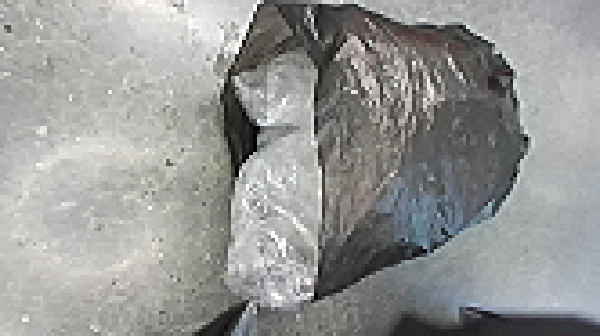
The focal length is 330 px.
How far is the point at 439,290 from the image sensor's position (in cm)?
60.4

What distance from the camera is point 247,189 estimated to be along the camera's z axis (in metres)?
0.33

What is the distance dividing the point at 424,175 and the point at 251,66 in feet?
0.71

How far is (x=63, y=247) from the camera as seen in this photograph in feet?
1.21

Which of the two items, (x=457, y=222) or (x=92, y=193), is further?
(x=92, y=193)

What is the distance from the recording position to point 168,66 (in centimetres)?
40.8

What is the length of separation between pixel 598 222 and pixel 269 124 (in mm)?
992

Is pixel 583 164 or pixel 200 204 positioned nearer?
pixel 200 204

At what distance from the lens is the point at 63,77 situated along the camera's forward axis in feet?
1.19

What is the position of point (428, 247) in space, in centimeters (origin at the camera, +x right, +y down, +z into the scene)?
(12.8, 7.9, 32.6)

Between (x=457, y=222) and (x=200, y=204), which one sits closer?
(x=457, y=222)

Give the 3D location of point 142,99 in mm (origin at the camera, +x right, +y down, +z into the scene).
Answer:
(-190, -83, 396)

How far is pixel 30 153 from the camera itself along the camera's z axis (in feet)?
1.16

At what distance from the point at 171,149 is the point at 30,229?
0.17 metres

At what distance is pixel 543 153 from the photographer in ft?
2.48

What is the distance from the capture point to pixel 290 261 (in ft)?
1.02

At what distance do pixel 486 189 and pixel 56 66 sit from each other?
469mm

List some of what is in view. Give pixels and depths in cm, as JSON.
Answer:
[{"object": "trash bag", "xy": [421, 135], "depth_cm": 27.0}]
